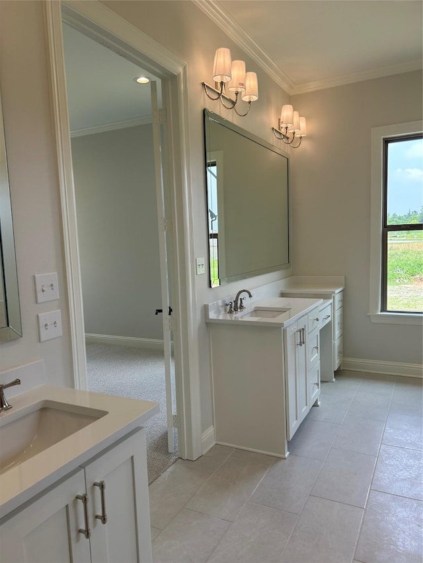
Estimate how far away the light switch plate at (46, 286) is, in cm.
147.1
